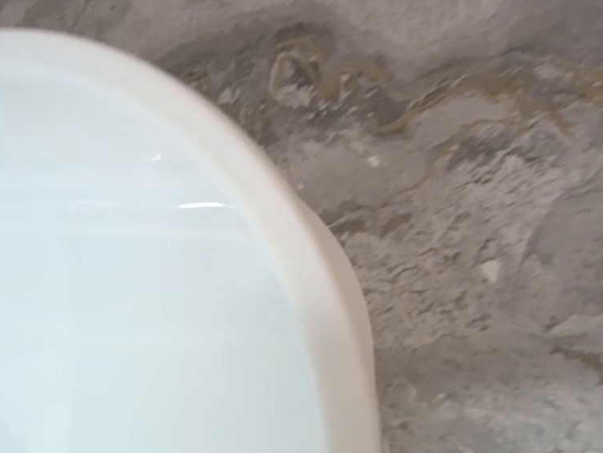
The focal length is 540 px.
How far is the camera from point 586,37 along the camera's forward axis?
0.484 ft

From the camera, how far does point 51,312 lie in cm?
14.7

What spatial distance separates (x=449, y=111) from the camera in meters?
0.159

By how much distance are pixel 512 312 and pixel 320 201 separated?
0.066 meters

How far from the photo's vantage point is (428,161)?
0.527ft

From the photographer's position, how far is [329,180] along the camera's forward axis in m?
0.171

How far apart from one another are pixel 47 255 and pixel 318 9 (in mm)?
104

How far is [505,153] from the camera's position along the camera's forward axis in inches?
6.04

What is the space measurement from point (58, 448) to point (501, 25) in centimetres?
16.5

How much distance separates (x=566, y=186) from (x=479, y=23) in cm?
5.2

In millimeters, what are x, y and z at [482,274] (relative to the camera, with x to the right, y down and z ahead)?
(54, 13, 154)

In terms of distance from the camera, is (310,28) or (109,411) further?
(310,28)

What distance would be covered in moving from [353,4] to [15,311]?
0.415 ft

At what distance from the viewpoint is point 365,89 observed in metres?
0.168

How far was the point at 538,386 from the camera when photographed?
14.7 centimetres

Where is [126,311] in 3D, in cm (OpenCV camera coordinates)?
(-4.3, 2.0, 14.0)

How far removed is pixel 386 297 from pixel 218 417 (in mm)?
59

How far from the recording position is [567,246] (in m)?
0.146

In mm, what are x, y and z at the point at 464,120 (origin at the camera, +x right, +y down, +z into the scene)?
(49, -29, 158)

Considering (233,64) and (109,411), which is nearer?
(109,411)

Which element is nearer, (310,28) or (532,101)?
(532,101)
